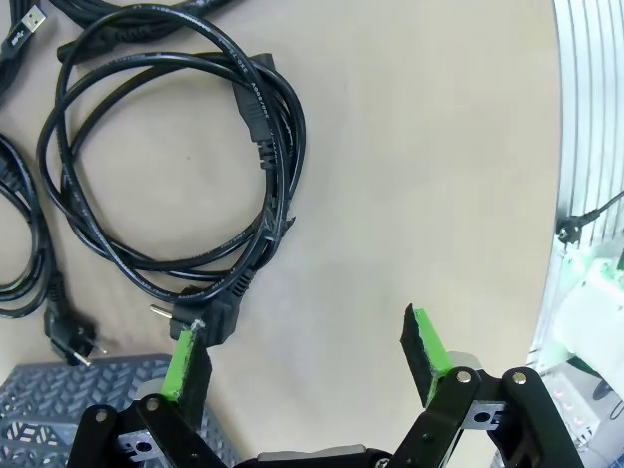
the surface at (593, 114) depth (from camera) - 35.4 cm
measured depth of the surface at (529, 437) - 7.1 cm
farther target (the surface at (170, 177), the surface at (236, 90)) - the surface at (170, 177)
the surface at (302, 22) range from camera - 17.3 cm
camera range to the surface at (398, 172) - 21.4 cm
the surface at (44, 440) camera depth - 16.2 cm
